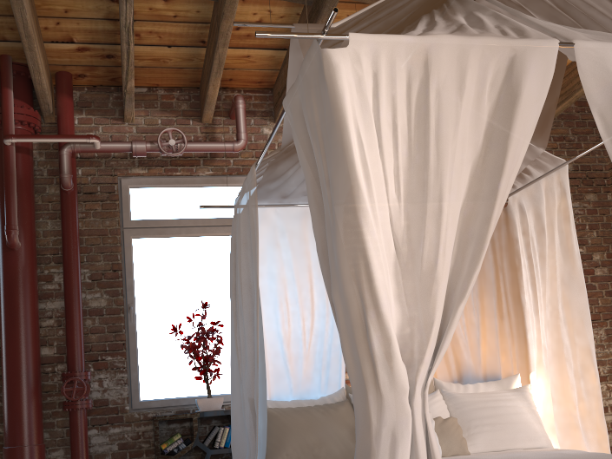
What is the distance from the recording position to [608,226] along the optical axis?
22.1 feet

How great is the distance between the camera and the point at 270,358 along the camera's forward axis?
4.57 meters

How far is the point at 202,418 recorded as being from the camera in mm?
5630

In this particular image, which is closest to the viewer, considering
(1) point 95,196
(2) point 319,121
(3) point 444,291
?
(3) point 444,291

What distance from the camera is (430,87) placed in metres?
2.62

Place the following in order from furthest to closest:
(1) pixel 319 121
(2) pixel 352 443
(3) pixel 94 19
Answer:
(3) pixel 94 19 → (2) pixel 352 443 → (1) pixel 319 121

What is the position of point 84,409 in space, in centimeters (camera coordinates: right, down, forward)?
(-154, 126, 526)

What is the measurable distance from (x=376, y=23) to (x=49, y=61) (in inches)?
132

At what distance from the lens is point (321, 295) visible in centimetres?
470

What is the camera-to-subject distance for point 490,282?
5.01 m

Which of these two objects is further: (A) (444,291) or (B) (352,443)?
(B) (352,443)

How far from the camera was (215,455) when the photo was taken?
5.59m

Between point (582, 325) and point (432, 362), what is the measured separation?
210 centimetres

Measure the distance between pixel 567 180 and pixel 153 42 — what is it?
294 centimetres

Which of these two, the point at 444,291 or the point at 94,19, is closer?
the point at 444,291

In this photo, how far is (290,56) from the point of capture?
3807 mm

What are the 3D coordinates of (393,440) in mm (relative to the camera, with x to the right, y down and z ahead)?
(277, 658, 2338)

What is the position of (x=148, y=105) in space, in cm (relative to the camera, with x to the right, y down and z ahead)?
(-123, -95, 609)

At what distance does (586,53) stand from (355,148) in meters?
0.97

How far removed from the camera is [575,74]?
6249 millimetres

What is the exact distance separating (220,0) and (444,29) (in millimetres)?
2061

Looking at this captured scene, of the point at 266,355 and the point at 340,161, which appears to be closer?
the point at 340,161

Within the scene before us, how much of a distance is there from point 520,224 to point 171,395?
2825 mm
